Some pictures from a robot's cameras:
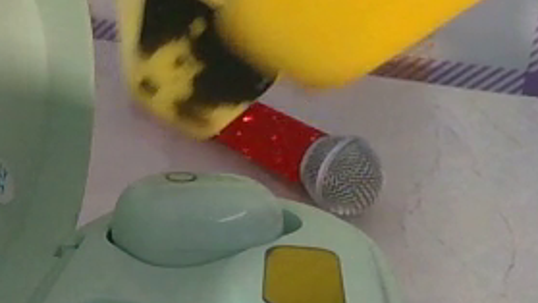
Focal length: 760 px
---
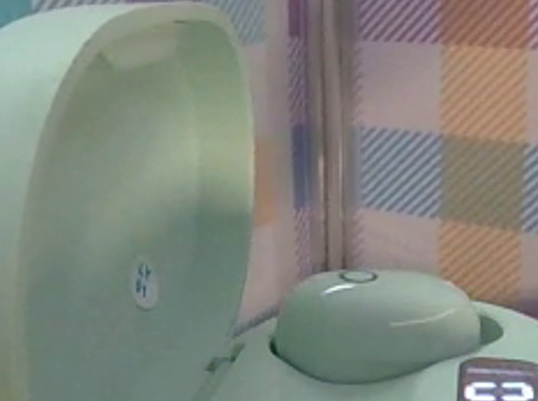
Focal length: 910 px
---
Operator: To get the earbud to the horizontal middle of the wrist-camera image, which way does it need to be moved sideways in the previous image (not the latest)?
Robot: Right
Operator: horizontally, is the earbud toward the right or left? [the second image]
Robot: Right
